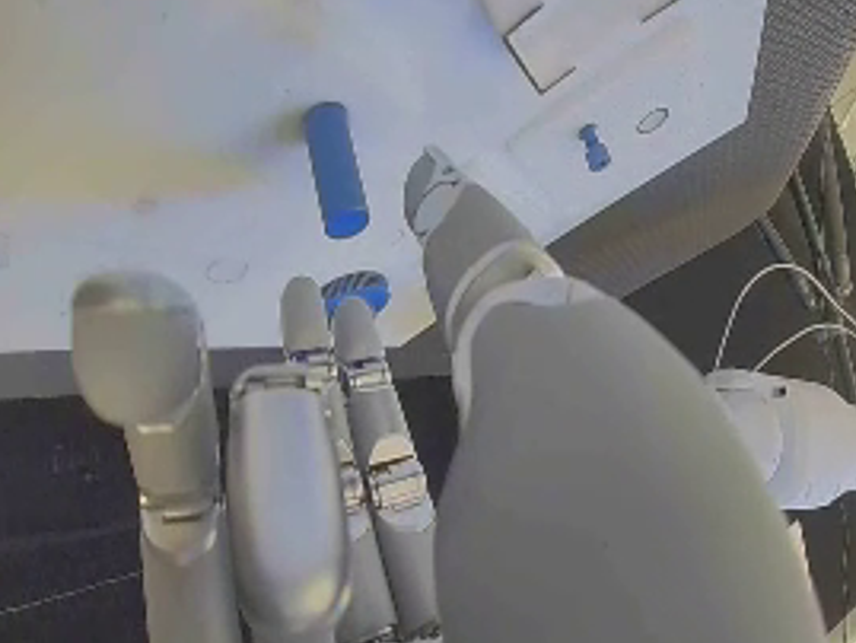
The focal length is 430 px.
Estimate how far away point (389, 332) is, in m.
0.403
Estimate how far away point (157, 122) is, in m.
0.111
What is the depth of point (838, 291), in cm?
59.0
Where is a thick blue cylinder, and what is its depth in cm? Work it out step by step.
Position in the image: (342, 198)
Endpoints: (321, 103), (350, 237)
Size in pixels = √((350 − 321)² + (237 − 103)²) = 137 px
Physical size ≈ 4.3 cm
Depth = focal length × physical size ÷ size in pixels = 430 × 4.3 ÷ 137 = 13.5 cm
